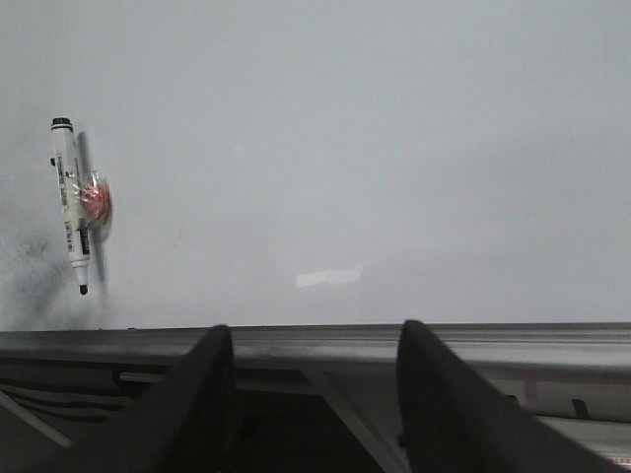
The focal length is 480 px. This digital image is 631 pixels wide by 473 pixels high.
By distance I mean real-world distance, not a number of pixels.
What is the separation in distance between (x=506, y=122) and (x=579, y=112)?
2.8 centimetres

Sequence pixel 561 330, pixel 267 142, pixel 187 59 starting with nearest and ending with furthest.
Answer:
pixel 561 330 < pixel 267 142 < pixel 187 59

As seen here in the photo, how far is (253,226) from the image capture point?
300mm

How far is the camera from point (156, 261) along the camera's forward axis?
352 millimetres

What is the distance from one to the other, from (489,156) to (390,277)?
0.08m

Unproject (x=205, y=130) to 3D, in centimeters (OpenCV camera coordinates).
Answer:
(-7.5, -6.3, 31.7)

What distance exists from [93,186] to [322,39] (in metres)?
0.22

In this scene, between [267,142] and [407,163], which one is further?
[267,142]

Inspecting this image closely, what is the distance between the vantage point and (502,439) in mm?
68

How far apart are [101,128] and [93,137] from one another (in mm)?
12

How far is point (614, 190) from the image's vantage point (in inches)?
7.71

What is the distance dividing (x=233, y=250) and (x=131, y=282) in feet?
0.36

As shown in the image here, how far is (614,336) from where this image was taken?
0.20 meters

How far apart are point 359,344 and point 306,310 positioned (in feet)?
0.13

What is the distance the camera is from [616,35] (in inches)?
7.54

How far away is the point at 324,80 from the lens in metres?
0.26

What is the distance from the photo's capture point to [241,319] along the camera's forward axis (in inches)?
12.29

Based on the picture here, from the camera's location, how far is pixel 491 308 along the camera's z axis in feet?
0.74

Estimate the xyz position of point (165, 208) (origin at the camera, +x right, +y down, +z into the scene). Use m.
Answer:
(-0.110, -0.013, 0.344)

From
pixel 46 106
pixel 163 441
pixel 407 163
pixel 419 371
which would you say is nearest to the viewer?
pixel 163 441

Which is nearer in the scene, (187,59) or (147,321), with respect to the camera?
(187,59)

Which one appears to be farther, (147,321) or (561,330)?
(147,321)

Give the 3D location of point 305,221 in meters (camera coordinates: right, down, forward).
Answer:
(-0.008, -0.003, 0.278)
